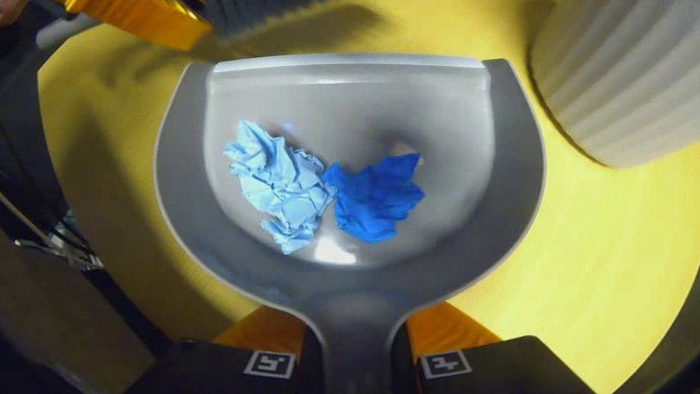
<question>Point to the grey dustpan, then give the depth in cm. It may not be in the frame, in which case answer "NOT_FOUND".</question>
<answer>(351,258), 15.9 cm</answer>
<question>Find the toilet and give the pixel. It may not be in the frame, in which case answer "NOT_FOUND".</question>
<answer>NOT_FOUND</answer>
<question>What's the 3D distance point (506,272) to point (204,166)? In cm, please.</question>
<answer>22.5</answer>
